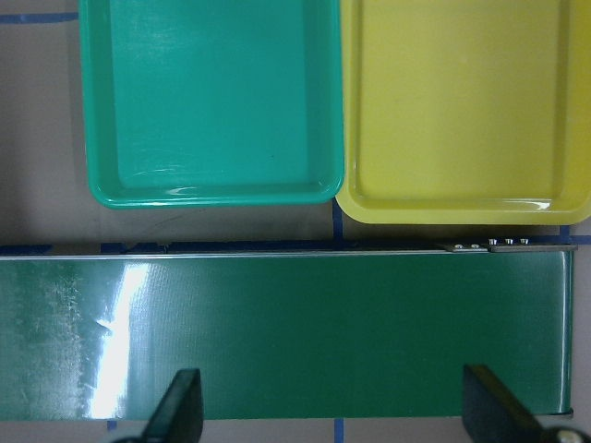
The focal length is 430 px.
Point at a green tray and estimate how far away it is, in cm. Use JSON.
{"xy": [214, 97], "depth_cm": 43.0}
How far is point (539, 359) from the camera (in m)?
0.382
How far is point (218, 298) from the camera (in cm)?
38.0
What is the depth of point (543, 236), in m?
0.446
